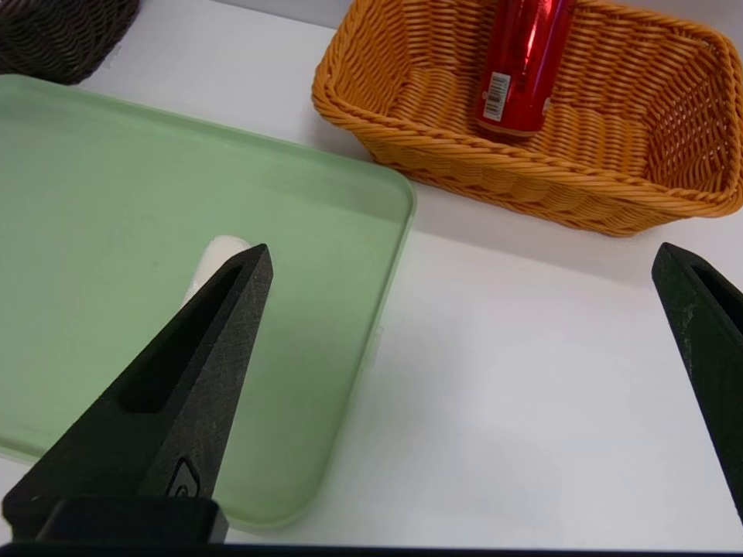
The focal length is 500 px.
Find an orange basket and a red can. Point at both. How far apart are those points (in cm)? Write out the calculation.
Orange basket: at (665, 165), depth ≈ 40.5 cm
Red can: at (532, 24), depth ≈ 36.3 cm
Difference in the image plane ≈ 15.0 cm
Depth difference = 40.5 - 36.3 = 4.2 cm
Total distance = √(difference in the image plane² + depth difference²) = √(15.0² + 4.2²) = 15.6 cm
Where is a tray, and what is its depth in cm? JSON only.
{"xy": [84, 186], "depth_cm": 38.5}
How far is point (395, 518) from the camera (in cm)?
29.1
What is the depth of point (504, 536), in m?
0.291
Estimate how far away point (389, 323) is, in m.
0.351
